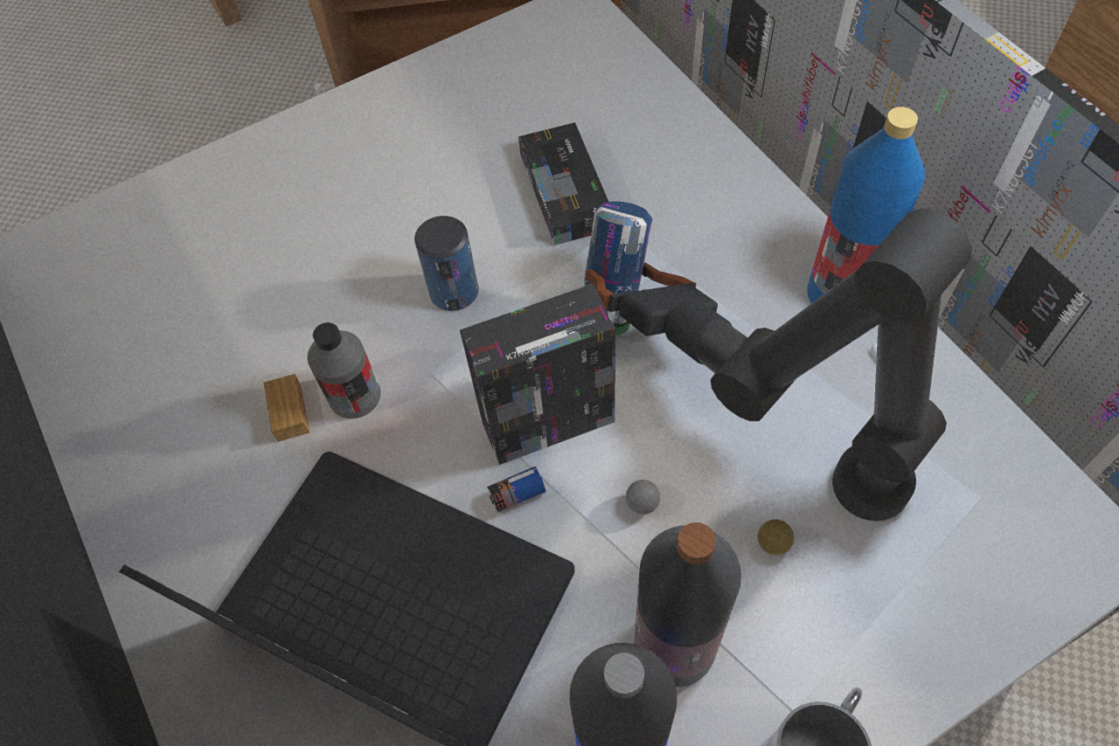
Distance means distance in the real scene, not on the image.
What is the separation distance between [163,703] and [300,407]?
1.182ft

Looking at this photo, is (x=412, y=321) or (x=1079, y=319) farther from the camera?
(x=412, y=321)

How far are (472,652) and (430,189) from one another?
0.670 meters

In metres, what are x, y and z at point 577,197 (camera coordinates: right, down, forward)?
(0.024, -0.238, 1.319)

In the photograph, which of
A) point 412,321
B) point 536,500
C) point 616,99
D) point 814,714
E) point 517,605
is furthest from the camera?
point 616,99

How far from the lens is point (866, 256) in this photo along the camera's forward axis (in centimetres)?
113.0

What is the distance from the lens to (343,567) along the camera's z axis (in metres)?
1.092

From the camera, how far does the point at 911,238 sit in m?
0.801

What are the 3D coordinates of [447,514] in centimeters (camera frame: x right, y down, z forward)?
(-13.0, 16.4, 112.0)

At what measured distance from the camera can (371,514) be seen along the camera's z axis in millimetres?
1125

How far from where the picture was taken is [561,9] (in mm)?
1576

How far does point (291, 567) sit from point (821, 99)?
36.62 inches

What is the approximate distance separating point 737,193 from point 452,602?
690 millimetres

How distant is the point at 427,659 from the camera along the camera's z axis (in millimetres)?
1035

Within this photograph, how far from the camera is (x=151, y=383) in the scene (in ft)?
4.084

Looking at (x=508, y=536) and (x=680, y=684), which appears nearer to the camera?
(x=680, y=684)

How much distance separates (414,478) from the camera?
115.9 centimetres
